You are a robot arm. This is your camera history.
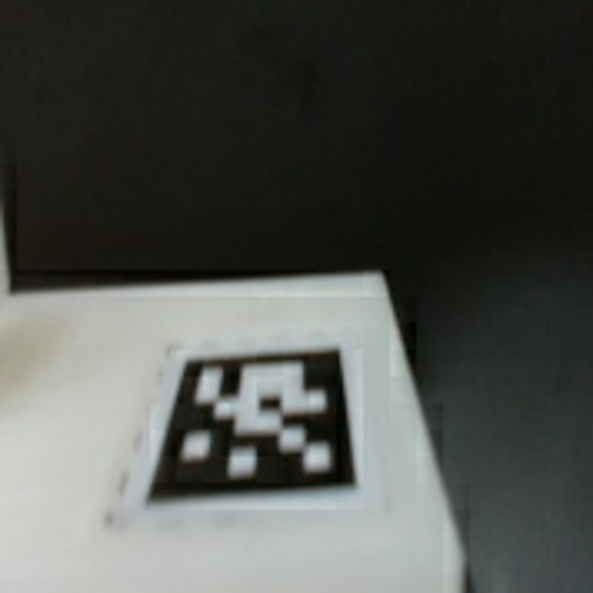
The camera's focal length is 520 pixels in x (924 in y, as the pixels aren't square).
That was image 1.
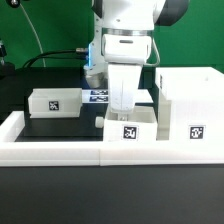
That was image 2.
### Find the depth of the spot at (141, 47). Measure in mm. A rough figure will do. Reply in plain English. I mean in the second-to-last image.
It's 90 mm away.

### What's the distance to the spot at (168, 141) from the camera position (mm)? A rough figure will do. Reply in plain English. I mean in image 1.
The depth is 93 mm.

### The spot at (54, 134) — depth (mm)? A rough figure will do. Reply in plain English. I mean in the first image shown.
Close to 93 mm.

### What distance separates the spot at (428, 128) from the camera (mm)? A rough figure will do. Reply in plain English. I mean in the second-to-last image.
About 90 mm.

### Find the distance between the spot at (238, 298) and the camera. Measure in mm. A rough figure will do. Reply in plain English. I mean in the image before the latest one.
It's 95 mm away.

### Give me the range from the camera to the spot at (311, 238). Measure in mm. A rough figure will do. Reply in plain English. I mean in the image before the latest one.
Its depth is about 94 mm.

